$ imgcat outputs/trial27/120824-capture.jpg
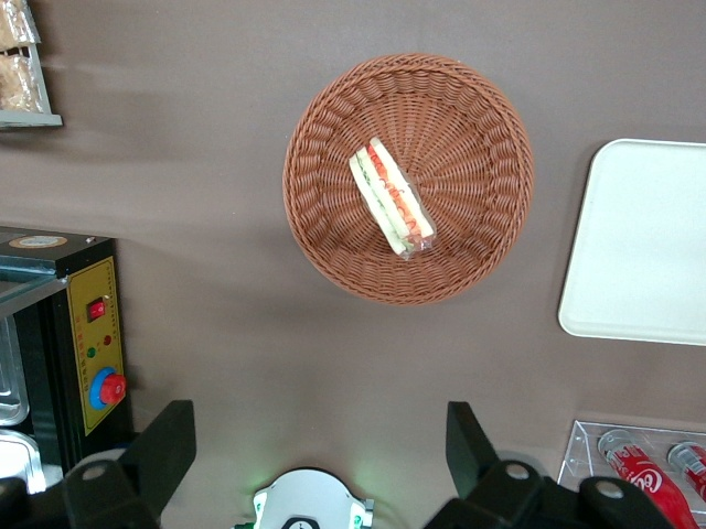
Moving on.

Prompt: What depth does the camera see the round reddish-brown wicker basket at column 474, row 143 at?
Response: 0.522 m

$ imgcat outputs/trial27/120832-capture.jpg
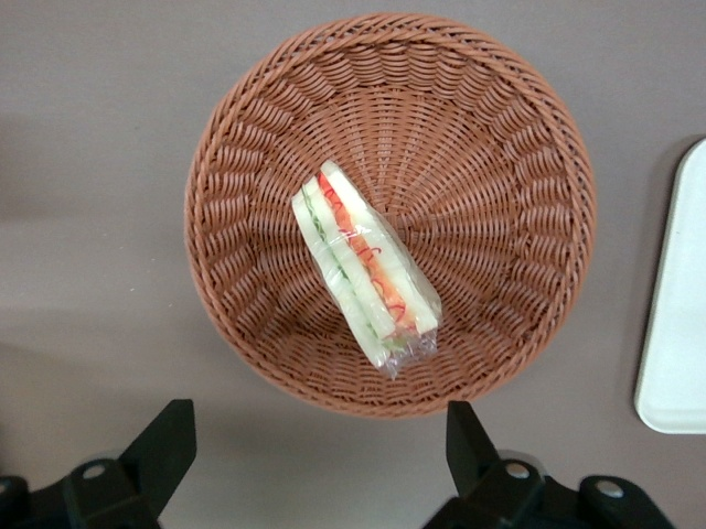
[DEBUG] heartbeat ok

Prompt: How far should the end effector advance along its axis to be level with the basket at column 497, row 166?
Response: 0.182 m

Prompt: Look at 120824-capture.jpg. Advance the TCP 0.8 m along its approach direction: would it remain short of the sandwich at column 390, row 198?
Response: No

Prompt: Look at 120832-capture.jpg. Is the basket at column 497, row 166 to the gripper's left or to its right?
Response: Right

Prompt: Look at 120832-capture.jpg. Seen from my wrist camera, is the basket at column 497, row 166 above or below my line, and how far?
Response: Up 0.104 m

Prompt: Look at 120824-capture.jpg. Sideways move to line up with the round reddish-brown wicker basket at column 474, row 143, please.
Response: Right 0.160 m

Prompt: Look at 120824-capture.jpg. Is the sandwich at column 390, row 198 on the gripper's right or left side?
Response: Right

